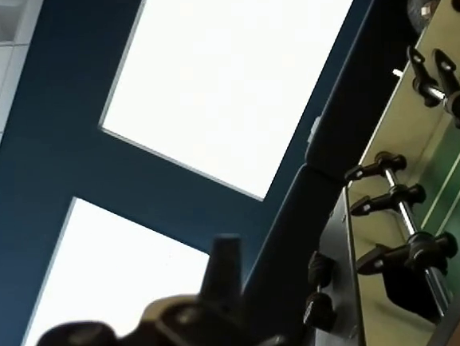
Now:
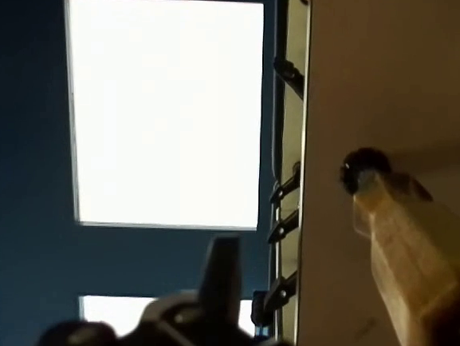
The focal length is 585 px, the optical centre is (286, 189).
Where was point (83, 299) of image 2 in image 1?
[76, 200]
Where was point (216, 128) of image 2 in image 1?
[264, 91]
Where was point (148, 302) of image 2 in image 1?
[135, 227]
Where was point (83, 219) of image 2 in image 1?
[105, 125]
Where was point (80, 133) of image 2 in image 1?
[136, 45]
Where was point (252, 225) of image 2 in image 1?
[260, 193]
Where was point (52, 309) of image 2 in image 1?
[44, 198]
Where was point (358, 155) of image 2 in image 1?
out of view
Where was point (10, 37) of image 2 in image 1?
out of view
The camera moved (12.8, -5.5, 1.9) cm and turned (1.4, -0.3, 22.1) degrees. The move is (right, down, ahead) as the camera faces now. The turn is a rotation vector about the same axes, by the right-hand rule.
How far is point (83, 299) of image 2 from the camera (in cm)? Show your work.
Same point in image 1: (76, 200)
Lens distortion: small
Without the rotation = (76, 200) rotated by (-1.4, 0.3, -22.1) degrees = (101, 292)
Parallax in x = 101 - 83 = 18 px
Pixels from centre = 101 - 286 = -185 px
Depth = (focal length × move right - pixels from centre × move ahead) / parallax = (585 × 12.8 - (-185) × 1.9) / 18 = (7488 - (-351.5)) / 18 = 7839.5 / 18 = 435.5 cm
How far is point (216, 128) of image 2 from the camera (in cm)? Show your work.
Same point in image 1: (264, 91)
Lens distortion: small
Without the rotation = (264, 91) rotated by (-1.4, 0.3, -22.1) degrees = (235, 120)
Parallax in x = 235 - 216 = 19 px
Pixels from centre = 235 - 286 = -51 px
Depth = (focal length × move right - pixels from centre × move ahead) / parallax = (585 × 12.8 - (-51) × 1.9) / 19 = (7488 - (-96.9)) / 19 = 7584.9 / 19 = 399.2 cm
